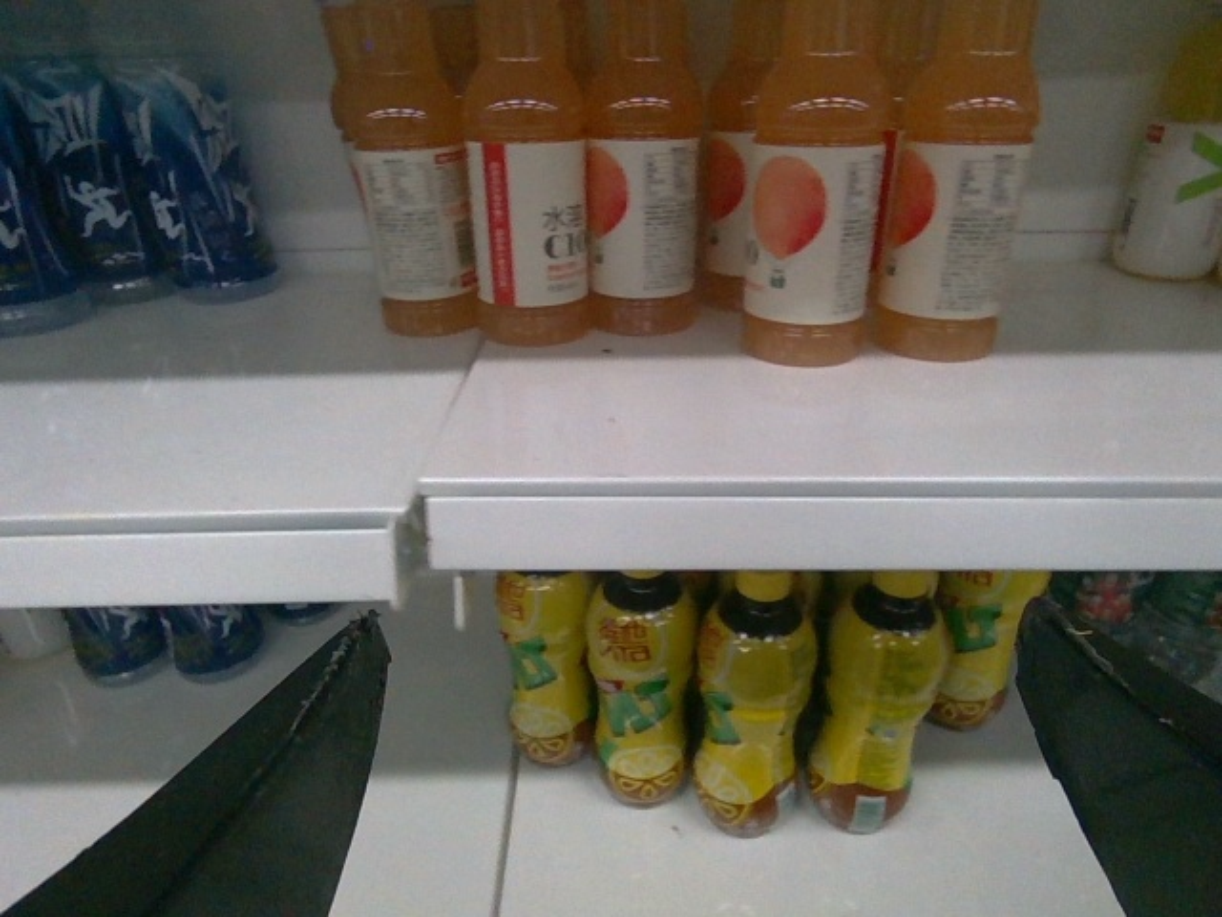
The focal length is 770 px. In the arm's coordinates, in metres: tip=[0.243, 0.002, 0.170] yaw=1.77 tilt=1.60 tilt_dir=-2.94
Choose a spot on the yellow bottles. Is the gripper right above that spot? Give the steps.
Yellow bottles: pixel (745, 688)
Spot straight below the gripper: below the picture
Offset right in the picture ≈ 0.053 m
Offset up in the picture ≈ 0.233 m
Picture right, in the arm's axes = (cos(yaw), sin(yaw)) = (cos(1.77), sin(1.77)) = (-0.198, 0.980)
Picture up, in the arm's axes = (-sin(yaw), cos(yaw)) = (-0.980, -0.198)
Move = offset right × picture right + offset up × picture up = 0.053 × (-0.198, 0.980) + 0.233 × (-0.980, -0.198) = (-0.239, 0.006) m
Target = tip + move = (0.243, 0.002) + (-0.239, 0.006) = (0.004, 0.008) m
Length of the move = √((-0.239)² + 0.006²) = 0.239 m
Lined up (within 0.02 m)? 0.239 ≥ 0.02, so no
